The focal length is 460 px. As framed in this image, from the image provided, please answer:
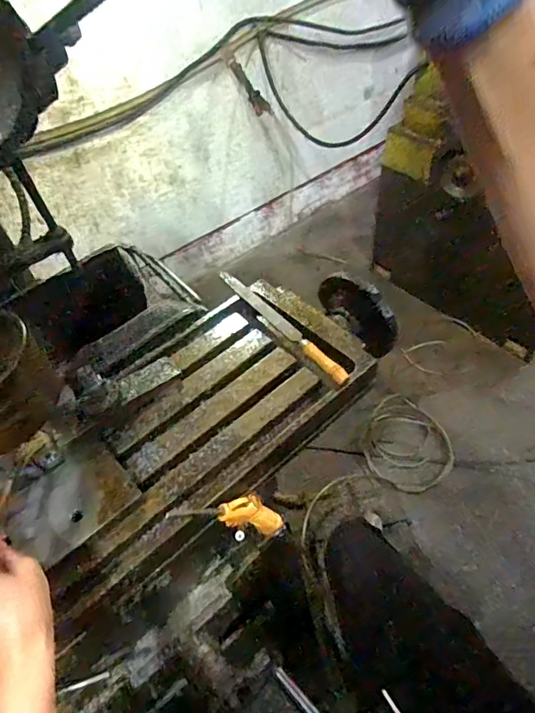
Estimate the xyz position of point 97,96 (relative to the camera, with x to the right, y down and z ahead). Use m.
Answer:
(-0.503, -0.770, 1.369)

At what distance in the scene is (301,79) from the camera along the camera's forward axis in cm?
186.9

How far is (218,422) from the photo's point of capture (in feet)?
1.854

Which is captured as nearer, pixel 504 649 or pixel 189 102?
pixel 504 649

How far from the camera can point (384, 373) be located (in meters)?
1.585

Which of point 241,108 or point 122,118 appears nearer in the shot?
point 122,118

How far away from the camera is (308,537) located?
1.132 m

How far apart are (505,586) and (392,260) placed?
1.278 meters

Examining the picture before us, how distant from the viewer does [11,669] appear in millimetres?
340

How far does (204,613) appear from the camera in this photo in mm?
591

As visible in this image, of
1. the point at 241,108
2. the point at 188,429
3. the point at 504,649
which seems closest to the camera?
the point at 188,429

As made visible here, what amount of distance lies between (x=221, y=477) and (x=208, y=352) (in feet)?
0.582

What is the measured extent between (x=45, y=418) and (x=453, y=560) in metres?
1.219

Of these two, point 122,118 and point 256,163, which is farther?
point 256,163

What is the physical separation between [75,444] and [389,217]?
165.7 centimetres

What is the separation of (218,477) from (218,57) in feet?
5.026

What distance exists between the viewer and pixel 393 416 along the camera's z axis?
147.2cm

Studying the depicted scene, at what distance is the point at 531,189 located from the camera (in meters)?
0.214

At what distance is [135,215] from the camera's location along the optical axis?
66.18 inches

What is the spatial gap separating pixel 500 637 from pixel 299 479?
661 mm

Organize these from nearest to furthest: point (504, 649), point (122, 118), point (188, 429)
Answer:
point (188, 429) → point (504, 649) → point (122, 118)

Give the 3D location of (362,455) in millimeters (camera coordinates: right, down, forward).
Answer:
(300, 313, 1455)

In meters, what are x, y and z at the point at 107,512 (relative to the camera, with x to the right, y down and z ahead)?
(-0.169, 0.165, 0.489)
